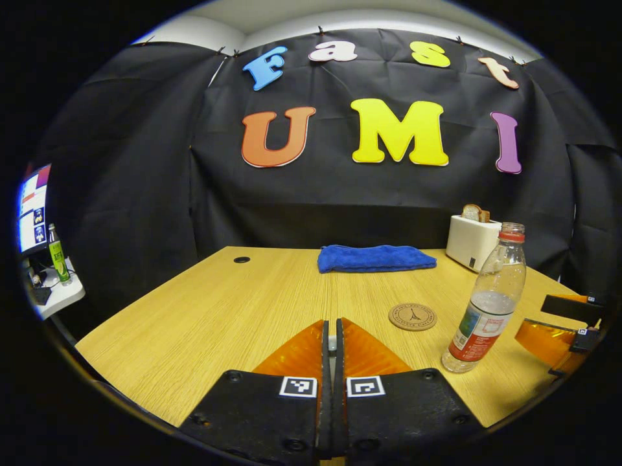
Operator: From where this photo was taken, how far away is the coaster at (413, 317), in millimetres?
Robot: It's about 303 millimetres away.
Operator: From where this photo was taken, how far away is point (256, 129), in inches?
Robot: The depth is 29.6 inches.
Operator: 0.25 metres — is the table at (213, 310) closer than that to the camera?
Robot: No.
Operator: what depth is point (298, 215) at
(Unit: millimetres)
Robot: I'd estimate 742 millimetres.
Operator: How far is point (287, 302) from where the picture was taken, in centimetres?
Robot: Depth: 39.4 centimetres.
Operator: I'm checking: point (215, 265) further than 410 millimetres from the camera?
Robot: Yes.
